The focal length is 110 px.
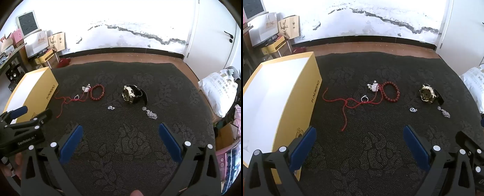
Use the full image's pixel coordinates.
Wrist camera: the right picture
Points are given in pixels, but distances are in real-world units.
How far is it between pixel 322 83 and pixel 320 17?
52.04 inches

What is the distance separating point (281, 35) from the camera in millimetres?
881

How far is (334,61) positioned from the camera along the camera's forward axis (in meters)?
0.417

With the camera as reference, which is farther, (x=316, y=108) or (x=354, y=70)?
(x=354, y=70)

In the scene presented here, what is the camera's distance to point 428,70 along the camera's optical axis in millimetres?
415

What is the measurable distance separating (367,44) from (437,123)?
140.6 centimetres

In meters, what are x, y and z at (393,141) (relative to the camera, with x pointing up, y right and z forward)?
(-0.107, 0.074, 0.239)

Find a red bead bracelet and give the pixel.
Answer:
(391, 92)

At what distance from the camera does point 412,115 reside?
0.282 m

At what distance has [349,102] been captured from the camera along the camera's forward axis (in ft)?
0.992

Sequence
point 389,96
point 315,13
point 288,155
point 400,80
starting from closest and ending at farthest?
point 288,155
point 389,96
point 400,80
point 315,13

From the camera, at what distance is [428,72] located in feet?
1.334

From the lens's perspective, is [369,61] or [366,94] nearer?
[366,94]

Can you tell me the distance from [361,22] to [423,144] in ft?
5.047

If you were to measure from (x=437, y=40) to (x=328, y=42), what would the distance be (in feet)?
5.942

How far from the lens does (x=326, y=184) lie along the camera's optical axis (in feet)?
0.555

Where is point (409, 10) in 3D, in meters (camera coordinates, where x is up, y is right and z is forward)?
(1.213, 0.668, 1.013)

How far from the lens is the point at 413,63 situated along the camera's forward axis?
435 mm
